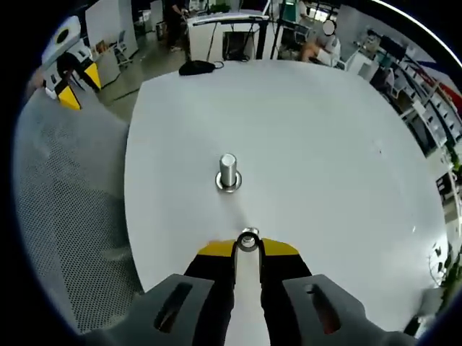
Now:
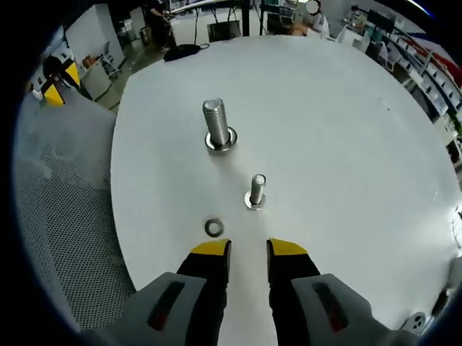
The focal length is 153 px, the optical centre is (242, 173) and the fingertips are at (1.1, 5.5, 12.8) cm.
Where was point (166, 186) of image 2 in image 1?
[178, 211]
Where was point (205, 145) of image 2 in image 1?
[214, 183]
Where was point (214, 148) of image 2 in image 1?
[221, 188]
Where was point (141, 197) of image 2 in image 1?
[154, 215]
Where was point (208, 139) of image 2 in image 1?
[218, 179]
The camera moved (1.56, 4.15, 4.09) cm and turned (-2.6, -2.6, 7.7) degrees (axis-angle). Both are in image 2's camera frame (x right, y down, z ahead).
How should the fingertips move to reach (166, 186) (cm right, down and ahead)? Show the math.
In image 1: (178, 211)
Lens distortion: small
With the camera's turn undone = (178, 211) rotated by (2.6, 2.6, -7.7) degrees = (192, 211)
Parallax in x = 192 - 166 = 26 px
Pixels from centre = 192 - 242 = -50 px
Depth = (focal length * move right - pixels from centre * move ahead) / parallax = (153 * 1.56 - (-50) * 4.09) / 26 = (238.68 - (-204.5)) / 26 = 443.18 / 26 = 17.0 cm
Right of the camera ≈ -9.3 cm
Down from the camera ≈ 1.6 cm
From the fingertips = (right, down, depth) - fingertips = (-9.3, 1.6, 17.0) - (1.1, 5.5, 12.8) = (-10.4, -3.9, 4.2) cm
Between the fingers? no
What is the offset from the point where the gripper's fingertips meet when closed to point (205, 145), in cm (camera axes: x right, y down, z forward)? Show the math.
In image 1: (214, 183)
Lens distortion: small
With the camera's turn undone = (214, 183) rotated by (2.6, 2.6, -7.7) degrees = (222, 179)
Parallax in y = 179 - 145 = 34 px
Pixels from centre = 179 - 173 = 6 px
Depth = (focal length * move down - pixels from centre * move ahead) / parallax = (153 * 4.15 - 6 * 4.09) / 34 = (634.95 - 24.54) / 34 = 610.41 / 34 = 18.0 cm
Right of the camera ≈ -4.5 cm
Down from the camera ≈ -3.3 cm
From the fingertips = (right, down, depth) - fingertips = (-4.5, -3.3, 18.0) - (1.1, 5.5, 12.8) = (-5.6, -8.8, 5.2) cm
Between the fingers? no
